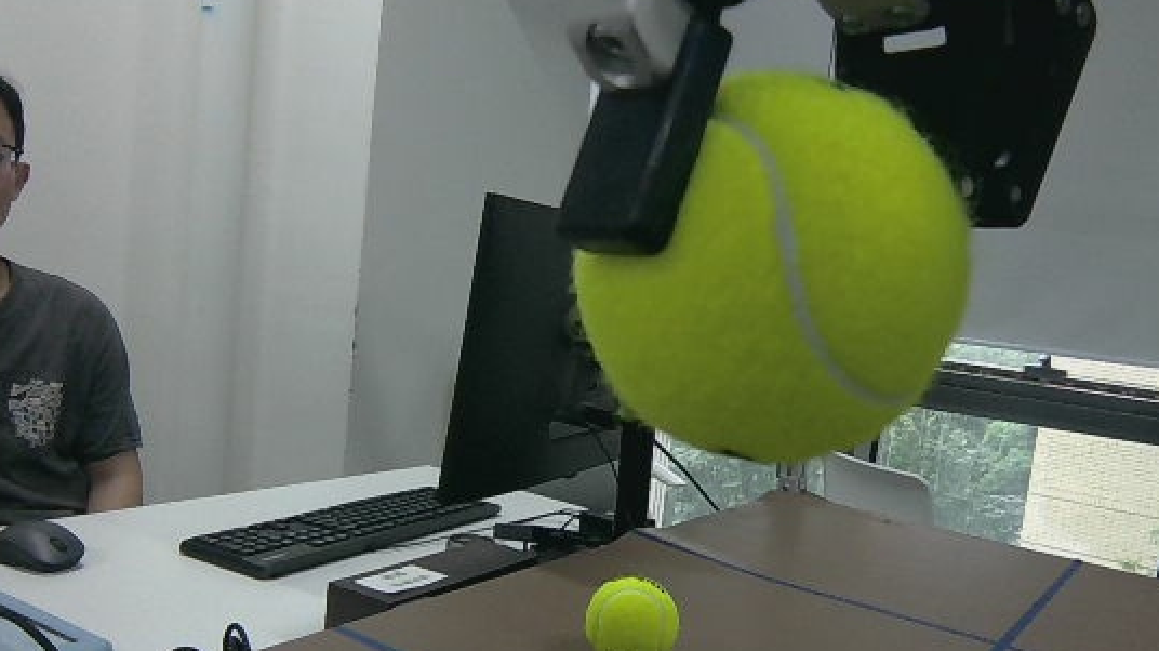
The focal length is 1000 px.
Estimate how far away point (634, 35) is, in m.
0.156
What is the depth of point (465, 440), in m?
1.007
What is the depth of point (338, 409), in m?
2.249
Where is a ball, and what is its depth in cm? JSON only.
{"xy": [794, 312], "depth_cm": 16.2}
